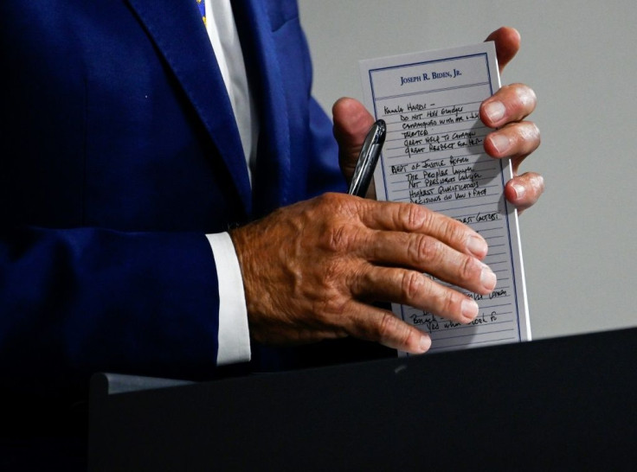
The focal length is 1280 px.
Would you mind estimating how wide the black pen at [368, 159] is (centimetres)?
~1.3 centimetres

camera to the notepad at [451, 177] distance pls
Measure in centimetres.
~84.7 centimetres

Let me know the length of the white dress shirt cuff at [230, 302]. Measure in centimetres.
~8.4 centimetres

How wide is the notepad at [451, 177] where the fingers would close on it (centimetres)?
~8.8 centimetres

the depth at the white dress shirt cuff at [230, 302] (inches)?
~32.5 inches

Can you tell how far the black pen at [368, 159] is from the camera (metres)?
~0.847 metres

